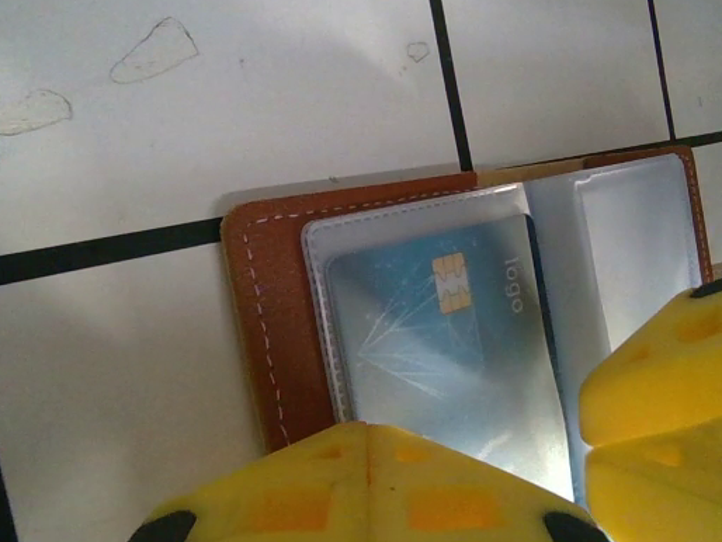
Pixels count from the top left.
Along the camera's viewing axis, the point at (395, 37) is 11 centimetres out.
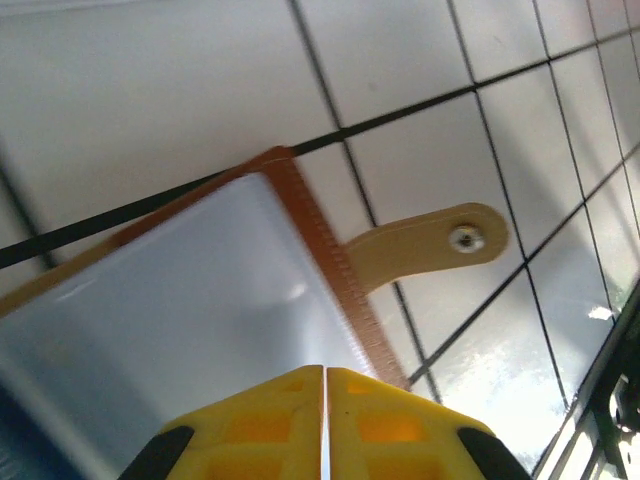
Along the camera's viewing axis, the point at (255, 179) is 11 centimetres out.
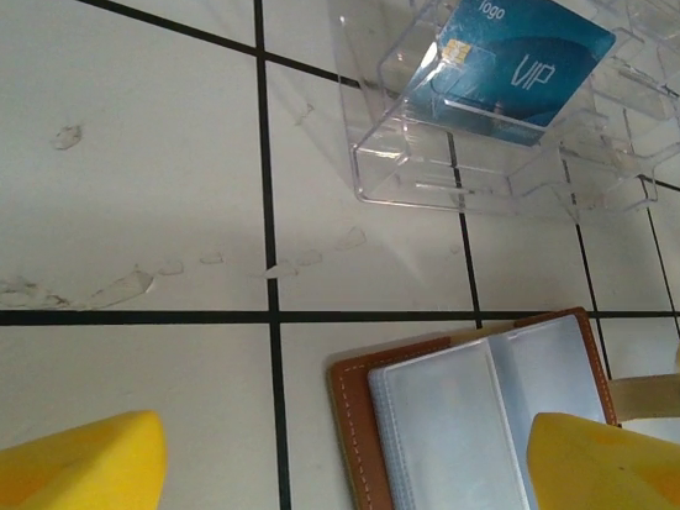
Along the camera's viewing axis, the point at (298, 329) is 16 centimetres out.
